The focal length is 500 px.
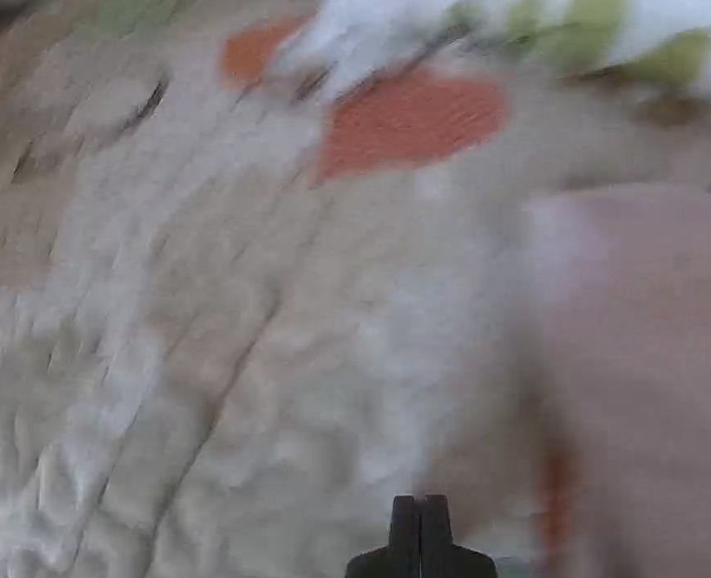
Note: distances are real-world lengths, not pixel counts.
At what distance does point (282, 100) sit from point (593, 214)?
0.490 feet

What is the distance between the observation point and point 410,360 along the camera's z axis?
0.138 metres

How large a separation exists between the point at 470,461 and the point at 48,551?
124 millimetres

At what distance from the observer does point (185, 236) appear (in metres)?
0.179

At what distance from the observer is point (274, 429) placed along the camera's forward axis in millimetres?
130

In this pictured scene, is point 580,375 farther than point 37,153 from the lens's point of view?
No

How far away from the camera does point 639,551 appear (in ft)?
0.295

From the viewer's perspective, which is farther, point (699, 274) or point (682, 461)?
point (699, 274)

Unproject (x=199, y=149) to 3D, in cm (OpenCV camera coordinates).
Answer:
(-7.0, -6.4, 21.4)

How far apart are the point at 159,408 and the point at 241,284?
1.88 inches

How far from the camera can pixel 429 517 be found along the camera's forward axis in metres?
0.095

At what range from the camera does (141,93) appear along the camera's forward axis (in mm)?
264

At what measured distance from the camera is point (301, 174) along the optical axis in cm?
19.1

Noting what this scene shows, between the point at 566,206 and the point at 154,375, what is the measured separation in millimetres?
142

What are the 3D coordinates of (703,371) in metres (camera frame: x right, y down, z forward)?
(0.095, 0.019, 0.112)

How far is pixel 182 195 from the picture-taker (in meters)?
0.195

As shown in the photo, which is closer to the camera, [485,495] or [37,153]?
[485,495]
